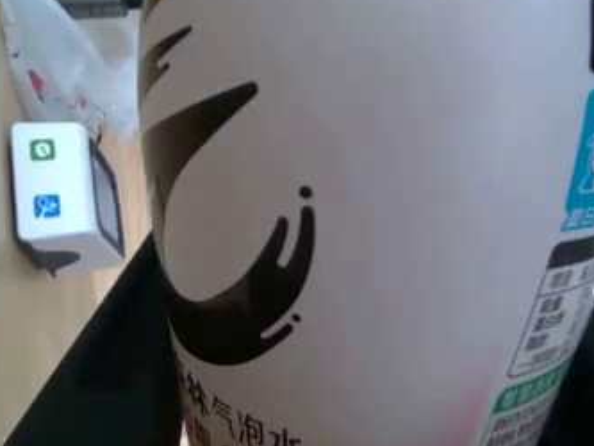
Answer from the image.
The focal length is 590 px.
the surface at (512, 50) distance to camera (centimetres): 6
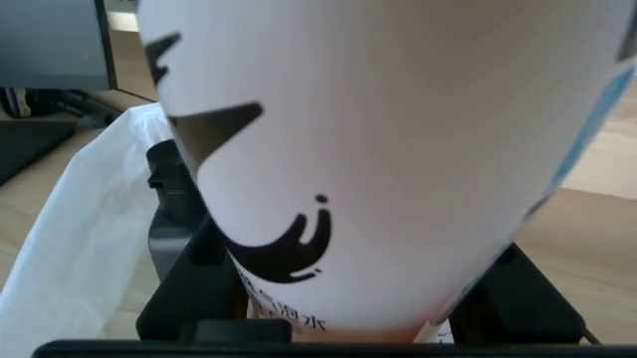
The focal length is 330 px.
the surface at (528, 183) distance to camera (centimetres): 5
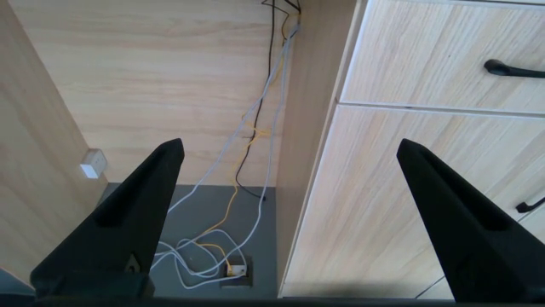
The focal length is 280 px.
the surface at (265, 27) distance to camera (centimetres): 74
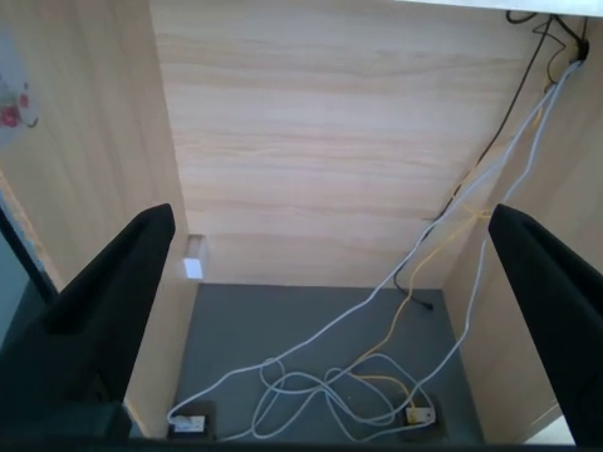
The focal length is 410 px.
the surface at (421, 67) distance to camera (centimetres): 77
